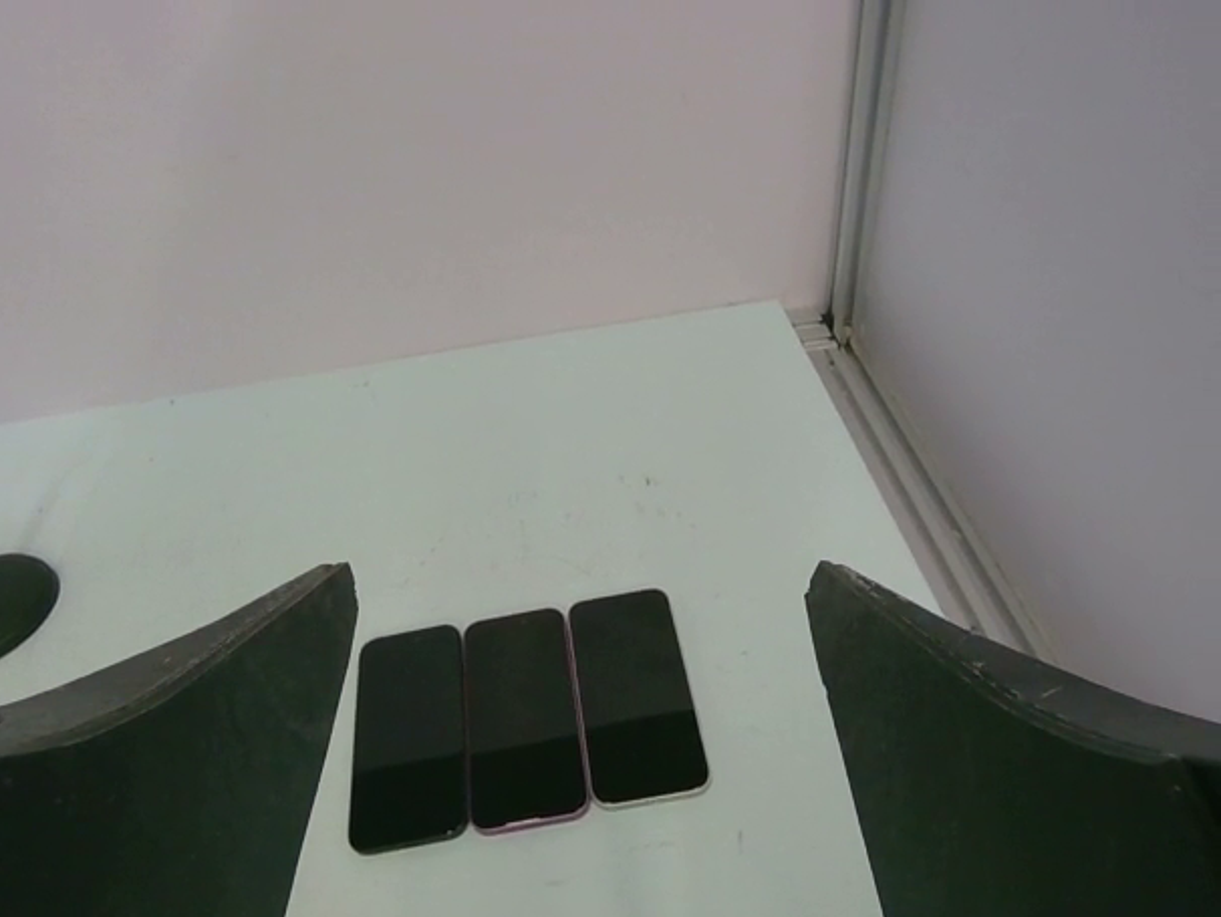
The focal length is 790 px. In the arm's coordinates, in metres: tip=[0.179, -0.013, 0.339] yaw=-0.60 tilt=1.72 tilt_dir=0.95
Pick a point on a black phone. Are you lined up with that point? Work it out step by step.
Black phone: pixel (408, 754)
Where the gripper would land if lowered straight down: below the image
Offset right in the image ≈ -0.152 m
Offset up in the image ≈ 0.147 m
Image right, in the arm's axes = (cos(yaw), sin(yaw)) = (cos(-0.60), sin(-0.60)) = (0.825, -0.565)
Image up, in the arm's axes = (-sin(yaw), cos(yaw)) = (0.565, 0.825)
Move = offset right · image right + offset up · image up = -0.152 · (0.825, -0.565) + 0.147 · (0.565, 0.825) = (-0.042, 0.207) m
New position = tip + move = (0.179, -0.013) + (-0.042, 0.207) = (0.137, 0.194) m
Length of the move = √((-0.042)² + 0.207²) = 0.211 m
Lined up (within 0.02 m)? 0.211 ≥ 0.02, so no
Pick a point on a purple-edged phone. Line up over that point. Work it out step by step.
Purple-edged phone: pixel (524, 724)
Where the gripper would land if lowered straight down: below the image
Offset right in the image ≈ -0.079 m
Offset up in the image ≈ 0.162 m
Image right, in the arm's axes = (cos(yaw), sin(yaw)) = (cos(-0.60), sin(-0.60)) = (0.825, -0.565)
Image up, in the arm's axes = (-sin(yaw), cos(yaw)) = (0.565, 0.825)
Move = offset right · image right + offset up · image up = -0.079 · (0.825, -0.565) + 0.162 · (0.565, 0.825) = (0.026, 0.178) m
New position = tip + move = (0.179, -0.013) + (0.026, 0.178) = (0.205, 0.165) m
Length of the move = √(0.026² + 0.178²) = 0.180 m
Already lined up (within 0.02 m)? 0.180 ≥ 0.02, so no
